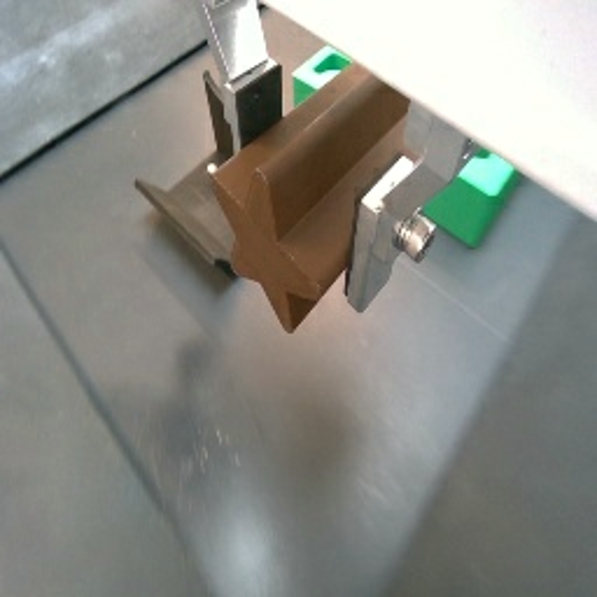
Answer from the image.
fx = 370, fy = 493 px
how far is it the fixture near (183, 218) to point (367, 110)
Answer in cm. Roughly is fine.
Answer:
25 centimeters.
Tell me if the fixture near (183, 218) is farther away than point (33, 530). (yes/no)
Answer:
Yes.
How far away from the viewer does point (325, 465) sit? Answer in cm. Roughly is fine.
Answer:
25 centimeters.
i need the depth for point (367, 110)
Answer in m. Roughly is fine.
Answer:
0.13 meters.
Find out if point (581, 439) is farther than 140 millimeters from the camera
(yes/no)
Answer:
Yes.
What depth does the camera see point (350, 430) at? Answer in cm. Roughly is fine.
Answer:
26 centimeters.
